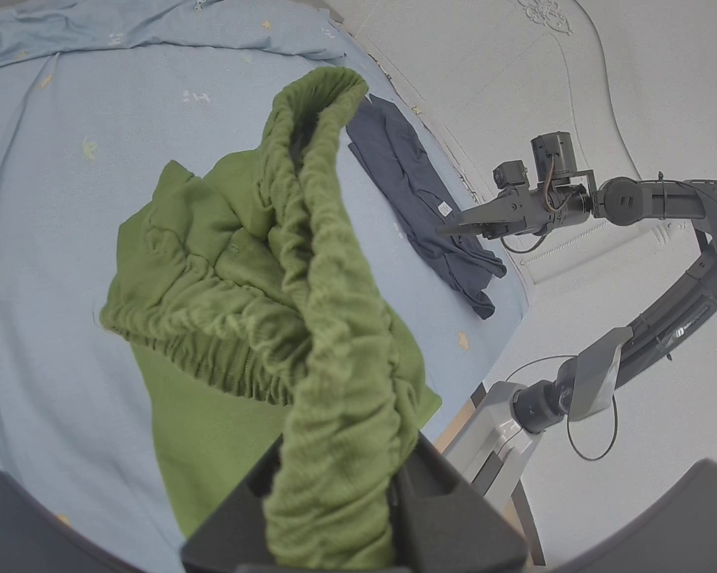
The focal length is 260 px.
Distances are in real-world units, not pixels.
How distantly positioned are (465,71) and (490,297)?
2.396 feet

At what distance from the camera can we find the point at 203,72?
350 millimetres

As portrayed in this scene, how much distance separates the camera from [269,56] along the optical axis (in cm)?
47.8

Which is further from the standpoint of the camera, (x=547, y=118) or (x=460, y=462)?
(x=547, y=118)

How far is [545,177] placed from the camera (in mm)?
276

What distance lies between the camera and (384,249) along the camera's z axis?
43.0cm

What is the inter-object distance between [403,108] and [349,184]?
1.729 feet

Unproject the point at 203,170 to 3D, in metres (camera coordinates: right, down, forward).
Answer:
(-0.215, -0.158, 0.297)

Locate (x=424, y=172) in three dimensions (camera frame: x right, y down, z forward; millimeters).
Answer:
(169, -290, 606)

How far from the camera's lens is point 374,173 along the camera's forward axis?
19.31 inches

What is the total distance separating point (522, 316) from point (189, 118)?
2.848 feet

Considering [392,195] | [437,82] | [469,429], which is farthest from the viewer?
[437,82]

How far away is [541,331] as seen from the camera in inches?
28.54

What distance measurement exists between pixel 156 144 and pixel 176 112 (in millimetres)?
86

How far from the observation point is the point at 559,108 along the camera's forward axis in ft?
1.631

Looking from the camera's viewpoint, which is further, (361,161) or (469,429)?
(361,161)

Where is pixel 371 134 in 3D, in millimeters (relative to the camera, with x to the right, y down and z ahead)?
(32, -354, 539)

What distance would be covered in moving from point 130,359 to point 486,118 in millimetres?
987

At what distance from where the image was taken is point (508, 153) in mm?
657

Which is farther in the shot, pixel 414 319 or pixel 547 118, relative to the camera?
pixel 547 118

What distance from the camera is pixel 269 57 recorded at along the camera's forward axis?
47.7 centimetres

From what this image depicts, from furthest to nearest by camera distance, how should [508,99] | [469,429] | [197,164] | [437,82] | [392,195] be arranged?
[437,82]
[508,99]
[392,195]
[469,429]
[197,164]

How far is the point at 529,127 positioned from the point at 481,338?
62.2 cm
